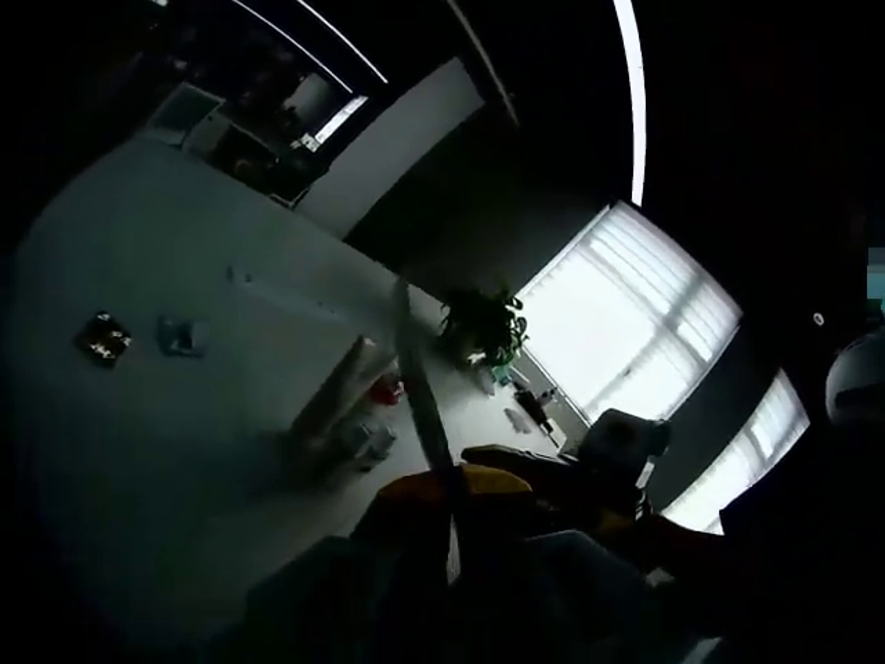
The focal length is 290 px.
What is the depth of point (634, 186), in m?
1.842
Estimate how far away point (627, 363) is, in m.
2.140
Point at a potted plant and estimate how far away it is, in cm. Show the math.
Location: (484, 328)
Endpoints: (483, 293), (483, 363)
Span in the image = 363 − 293 = 70 px
Physical span ≈ 27.5 cm
Distance = focal length × physical span ÷ span in the image = 290 × 27.5 ÷ 70 = 113.9 cm
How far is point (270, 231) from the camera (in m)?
0.666
